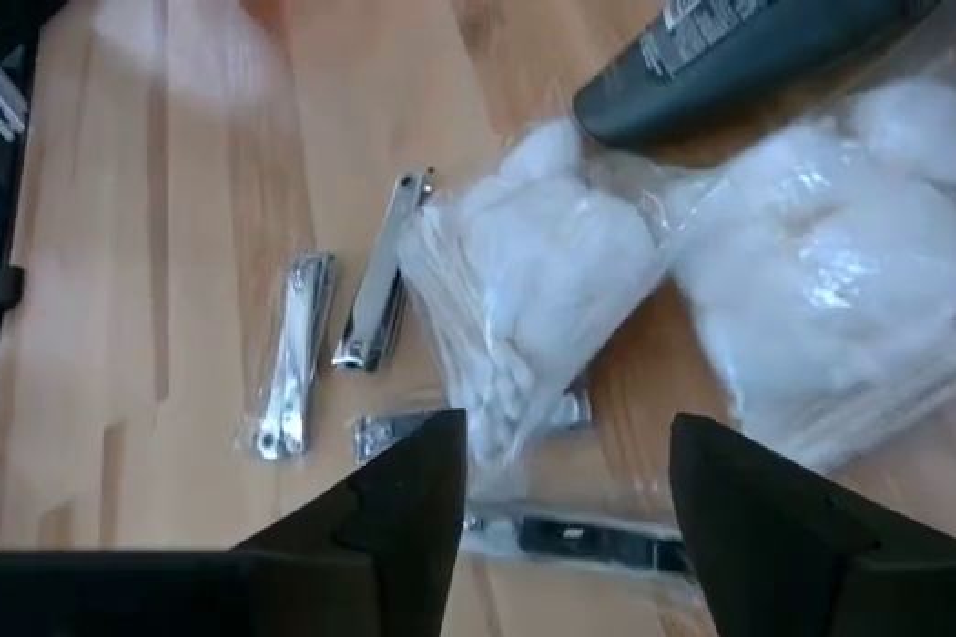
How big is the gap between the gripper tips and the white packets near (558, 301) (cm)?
around 4.2 centimeters
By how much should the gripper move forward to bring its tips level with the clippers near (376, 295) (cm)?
around 10.6 centimeters
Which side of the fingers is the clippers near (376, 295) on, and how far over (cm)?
left by 6.0 centimeters
